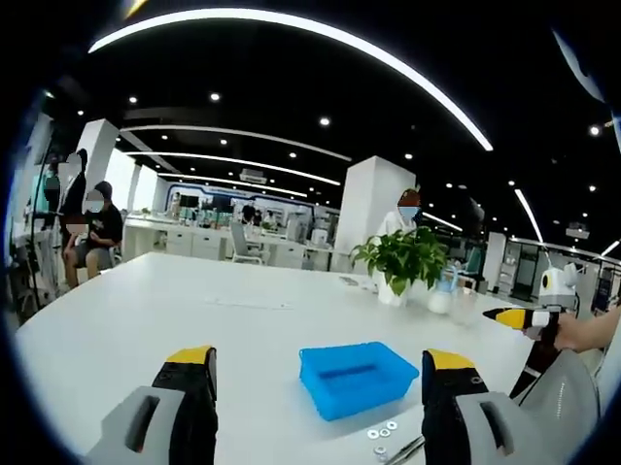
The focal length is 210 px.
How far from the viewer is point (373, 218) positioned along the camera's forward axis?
3071mm

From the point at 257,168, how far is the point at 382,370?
520.1cm

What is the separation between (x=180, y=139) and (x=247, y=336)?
465.8 centimetres

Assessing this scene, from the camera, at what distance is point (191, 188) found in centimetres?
502.4

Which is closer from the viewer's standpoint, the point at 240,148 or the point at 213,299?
the point at 213,299

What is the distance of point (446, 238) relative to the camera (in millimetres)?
4161

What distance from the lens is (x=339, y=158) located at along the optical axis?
409.9 centimetres

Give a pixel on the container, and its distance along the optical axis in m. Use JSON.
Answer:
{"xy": [354, 376], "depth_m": 0.291}

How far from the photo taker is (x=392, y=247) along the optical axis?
0.73m

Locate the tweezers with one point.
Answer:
(407, 450)

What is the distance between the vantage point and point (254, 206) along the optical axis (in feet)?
16.81

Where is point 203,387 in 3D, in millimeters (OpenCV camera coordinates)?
(-48, 66, 61)

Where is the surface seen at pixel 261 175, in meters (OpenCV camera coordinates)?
(-1.235, -1.467, 4.978)

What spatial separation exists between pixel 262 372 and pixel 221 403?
103mm

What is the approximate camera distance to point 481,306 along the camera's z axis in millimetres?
830

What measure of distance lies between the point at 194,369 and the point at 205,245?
2.64 m

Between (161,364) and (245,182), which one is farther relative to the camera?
(245,182)

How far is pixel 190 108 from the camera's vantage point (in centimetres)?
237.0

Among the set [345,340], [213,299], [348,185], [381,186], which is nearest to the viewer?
[345,340]
